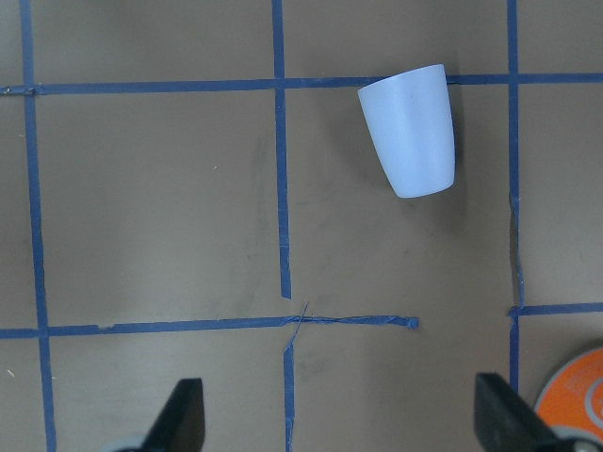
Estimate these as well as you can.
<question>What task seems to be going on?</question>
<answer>Possibly reaching to pick up an object</answer>
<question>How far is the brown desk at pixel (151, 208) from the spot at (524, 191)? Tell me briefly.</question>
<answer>Looks like 38 centimeters.</answer>
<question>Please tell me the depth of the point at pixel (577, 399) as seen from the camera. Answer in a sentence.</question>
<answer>It's 42 centimeters away.</answer>
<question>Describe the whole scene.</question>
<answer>A grey-brown surface is marked with a grid of blue lines, some of them broken or uneven. A pale blue, tapered cup-like object lies towards the upper right, and part of a round orange object with a pale rim shows at the lower right. Two dark, blurry gripper fingers reach in from the bottom edge.</answer>
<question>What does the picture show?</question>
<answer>A pale blue cup-like object on a grey-brown surface with blue grid lines, seen from above an open gripper, with part of a round orange object at the edge.</answer>
